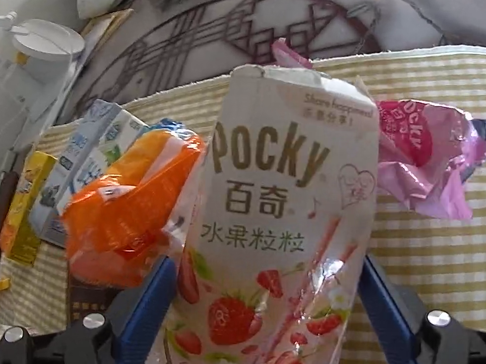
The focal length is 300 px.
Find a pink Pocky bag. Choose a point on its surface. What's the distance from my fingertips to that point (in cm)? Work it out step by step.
Where the fingertips would meet: pixel (268, 264), depth ≈ 12.9 cm
Pink Pocky bag: pixel (269, 268), depth ≈ 9.4 cm
Ahead = object depth - fingertip depth = 9.4 - 12.9 = -3.5 cm
Right of the fingertips ≈ 0.0 cm
Down from the fingertips ≈ -0.9 cm
Distance = sqrt(ahead^2 + right^2 + down^2) = sqrt((-3.5)^2 + 0.0^2 + (-0.9)^2) = 3.6 cm
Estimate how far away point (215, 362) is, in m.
0.102
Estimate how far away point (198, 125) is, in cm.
24.7
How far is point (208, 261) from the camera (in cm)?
9.7
